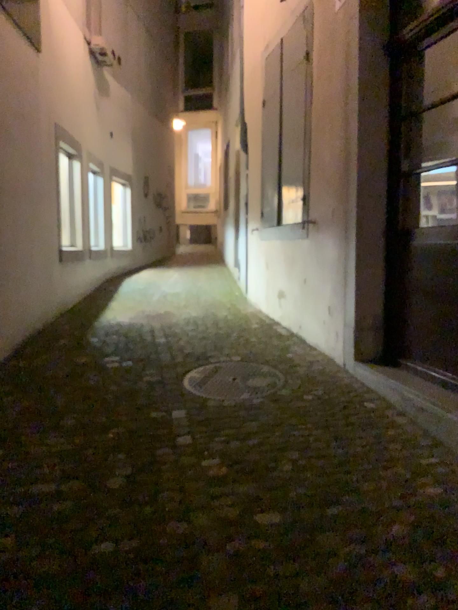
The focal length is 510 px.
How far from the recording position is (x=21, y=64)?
422cm

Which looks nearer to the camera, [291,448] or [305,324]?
[291,448]

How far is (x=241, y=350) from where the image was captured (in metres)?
4.20

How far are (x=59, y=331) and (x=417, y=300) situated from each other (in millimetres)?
3153

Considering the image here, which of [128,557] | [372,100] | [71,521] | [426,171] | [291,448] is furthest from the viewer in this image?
[372,100]

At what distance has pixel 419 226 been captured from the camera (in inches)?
126

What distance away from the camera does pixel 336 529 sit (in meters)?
1.95

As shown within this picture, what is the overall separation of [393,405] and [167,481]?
148 centimetres

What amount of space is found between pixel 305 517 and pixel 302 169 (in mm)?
3161

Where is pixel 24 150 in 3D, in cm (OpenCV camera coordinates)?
(-169, -122, 422)

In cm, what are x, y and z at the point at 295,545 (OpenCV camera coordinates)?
(25, 90, 187)

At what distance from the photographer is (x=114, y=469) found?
2400 mm

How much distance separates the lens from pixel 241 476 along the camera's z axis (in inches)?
91.8

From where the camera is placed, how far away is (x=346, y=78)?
3.49 meters

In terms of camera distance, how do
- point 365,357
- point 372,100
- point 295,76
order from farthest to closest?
point 295,76 > point 365,357 > point 372,100

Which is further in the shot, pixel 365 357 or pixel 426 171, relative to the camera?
pixel 365 357

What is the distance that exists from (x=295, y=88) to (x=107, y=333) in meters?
2.90

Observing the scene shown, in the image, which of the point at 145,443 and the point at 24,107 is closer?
the point at 145,443

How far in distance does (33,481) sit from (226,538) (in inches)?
37.4

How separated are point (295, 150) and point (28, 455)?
139 inches

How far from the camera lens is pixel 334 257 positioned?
381 cm

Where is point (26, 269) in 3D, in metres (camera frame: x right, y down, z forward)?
(-1.71, -0.25, 4.34)

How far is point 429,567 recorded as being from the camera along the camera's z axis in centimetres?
175
